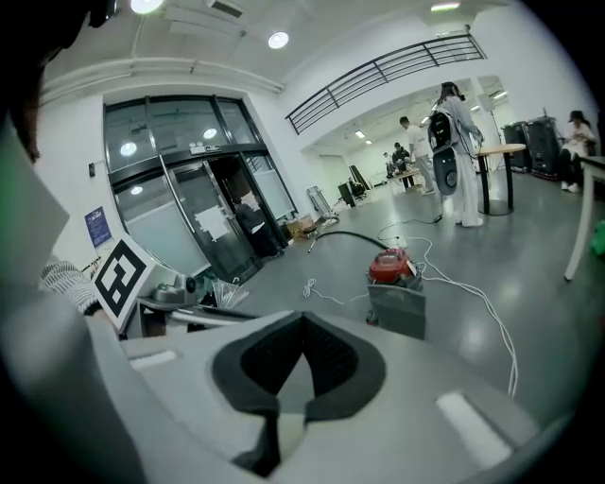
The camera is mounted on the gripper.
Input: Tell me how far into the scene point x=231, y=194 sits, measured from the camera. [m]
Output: 2.711 m
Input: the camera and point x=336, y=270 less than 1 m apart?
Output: no
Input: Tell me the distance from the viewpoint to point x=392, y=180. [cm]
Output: 330.7 cm
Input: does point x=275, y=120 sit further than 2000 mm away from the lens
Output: yes
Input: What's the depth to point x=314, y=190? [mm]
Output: 4069 mm
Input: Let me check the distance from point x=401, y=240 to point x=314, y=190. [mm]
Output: 3086 mm
